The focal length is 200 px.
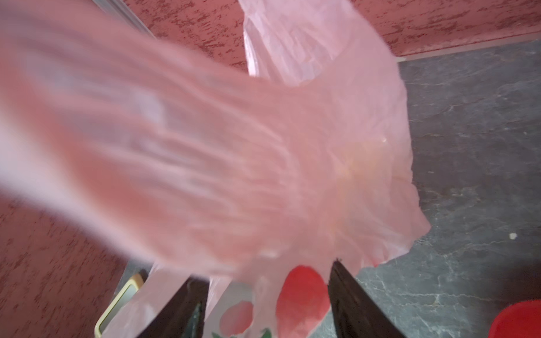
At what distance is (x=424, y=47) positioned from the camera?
37.3cm

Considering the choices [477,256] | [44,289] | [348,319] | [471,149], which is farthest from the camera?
[44,289]

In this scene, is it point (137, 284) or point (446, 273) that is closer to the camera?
point (446, 273)

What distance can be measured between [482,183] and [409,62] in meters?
0.23

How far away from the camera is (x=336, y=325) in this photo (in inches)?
3.51

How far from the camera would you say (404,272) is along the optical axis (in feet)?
0.85

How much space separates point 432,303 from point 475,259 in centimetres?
6.9

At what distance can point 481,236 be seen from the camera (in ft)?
0.79

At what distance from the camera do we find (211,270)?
0.19 meters

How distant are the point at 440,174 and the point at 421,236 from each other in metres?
0.09

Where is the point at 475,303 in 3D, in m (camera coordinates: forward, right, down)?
(0.224, 0.224, 0.137)

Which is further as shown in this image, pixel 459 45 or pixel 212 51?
pixel 212 51

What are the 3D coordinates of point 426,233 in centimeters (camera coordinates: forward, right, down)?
(26.5, 20.4, 7.8)

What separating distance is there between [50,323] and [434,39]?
3.040 feet

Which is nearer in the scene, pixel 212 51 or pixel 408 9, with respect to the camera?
pixel 408 9

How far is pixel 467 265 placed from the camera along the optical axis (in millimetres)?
237

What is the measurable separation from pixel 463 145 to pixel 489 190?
65mm

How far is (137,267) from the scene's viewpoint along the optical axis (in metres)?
0.47

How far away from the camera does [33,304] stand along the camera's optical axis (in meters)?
0.39

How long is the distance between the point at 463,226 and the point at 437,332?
0.12m

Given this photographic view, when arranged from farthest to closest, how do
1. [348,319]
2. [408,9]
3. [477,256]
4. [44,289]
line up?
[44,289] > [408,9] > [477,256] > [348,319]

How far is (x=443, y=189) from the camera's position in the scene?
0.28 m

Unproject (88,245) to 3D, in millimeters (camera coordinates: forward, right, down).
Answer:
(456, -430, 167)
